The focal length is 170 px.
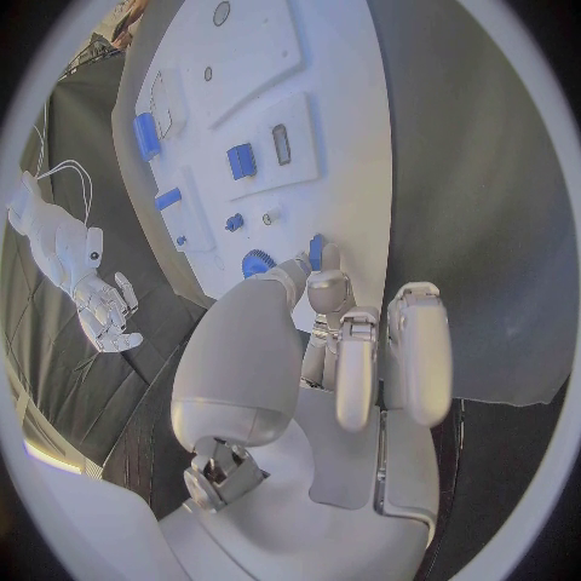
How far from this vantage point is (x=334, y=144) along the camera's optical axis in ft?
0.311

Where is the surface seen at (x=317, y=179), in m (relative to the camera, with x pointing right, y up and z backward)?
(0.018, 0.070, -0.116)

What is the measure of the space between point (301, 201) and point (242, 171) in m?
0.054

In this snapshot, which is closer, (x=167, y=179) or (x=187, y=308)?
(x=167, y=179)

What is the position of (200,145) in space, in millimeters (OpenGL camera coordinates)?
(-108, 136, -144)

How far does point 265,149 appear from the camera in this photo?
0.372ft

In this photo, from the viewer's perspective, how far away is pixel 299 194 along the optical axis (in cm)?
13.0

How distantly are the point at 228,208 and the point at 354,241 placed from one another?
14.8 cm

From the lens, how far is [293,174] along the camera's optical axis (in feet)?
0.380

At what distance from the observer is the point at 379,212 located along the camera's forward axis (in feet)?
0.345

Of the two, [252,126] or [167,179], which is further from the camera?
[167,179]

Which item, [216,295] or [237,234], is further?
[216,295]

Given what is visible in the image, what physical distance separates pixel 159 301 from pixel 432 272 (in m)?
1.394

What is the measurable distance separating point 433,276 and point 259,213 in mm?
173

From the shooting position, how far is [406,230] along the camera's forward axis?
0.347 ft

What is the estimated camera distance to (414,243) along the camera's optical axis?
0.107 m

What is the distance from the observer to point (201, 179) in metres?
0.174
